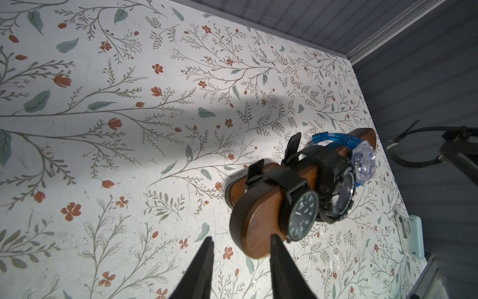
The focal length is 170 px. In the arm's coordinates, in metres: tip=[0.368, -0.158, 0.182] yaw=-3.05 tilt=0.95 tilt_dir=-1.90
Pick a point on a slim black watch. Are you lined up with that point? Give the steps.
Slim black watch: pixel (302, 215)
Where the gripper would land if lowered vertically: (180, 229)
Error right in the picture ≈ 0.059 m
Error up in the picture ≈ 0.015 m
Picture right, in the arm's axes = (cos(yaw), sin(yaw)) = (cos(-3.05), sin(-3.05)) = (-0.996, -0.091)
Picture up, in the arm's axes = (-sin(yaw), cos(yaw)) = (0.091, -0.996)
Move = error right * picture right + error up * picture up = 0.059 * (-0.996, -0.091) + 0.015 * (0.091, -0.996) = (-0.057, -0.020) m
Goal = tip + move = (0.368, -0.158) + (-0.057, -0.020) = (0.311, -0.178) m
Length of the move = sqrt((-0.057)^2 + (-0.020)^2) = 0.060 m
Lined up (within 0.02 m)? 0.060 >= 0.02, so no
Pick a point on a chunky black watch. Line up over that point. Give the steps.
Chunky black watch: pixel (336, 181)
Where the gripper would land if lowered vertically: (180, 229)
Error right in the picture ≈ 0.086 m
Error up in the picture ≈ 0.039 m
Picture right, in the arm's axes = (cos(yaw), sin(yaw)) = (cos(-3.05), sin(-3.05)) = (-0.996, -0.091)
Picture up, in the arm's axes = (-sin(yaw), cos(yaw)) = (0.091, -0.996)
Move = error right * picture right + error up * picture up = 0.086 * (-0.996, -0.091) + 0.039 * (0.091, -0.996) = (-0.082, -0.047) m
Goal = tip + move = (0.368, -0.158) + (-0.082, -0.047) = (0.286, -0.205) m
Length of the move = sqrt((-0.082)^2 + (-0.047)^2) = 0.095 m
Lined up before moving (within 0.02 m)? 0.095 >= 0.02, so no
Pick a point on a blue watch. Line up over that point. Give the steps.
Blue watch: pixel (364, 163)
Where the gripper would land if lowered vertically: (180, 229)
Error right in the picture ≈ 0.144 m
Error up in the picture ≈ 0.062 m
Picture right, in the arm's axes = (cos(yaw), sin(yaw)) = (cos(-3.05), sin(-3.05)) = (-0.996, -0.091)
Picture up, in the arm's axes = (-sin(yaw), cos(yaw)) = (0.091, -0.996)
Move = error right * picture right + error up * picture up = 0.144 * (-0.996, -0.091) + 0.062 * (0.091, -0.996) = (-0.138, -0.075) m
Goal = tip + move = (0.368, -0.158) + (-0.138, -0.075) = (0.230, -0.233) m
Length of the move = sqrt((-0.138)^2 + (-0.075)^2) = 0.157 m
Lined up before moving (within 0.02 m)? 0.157 >= 0.02, so no
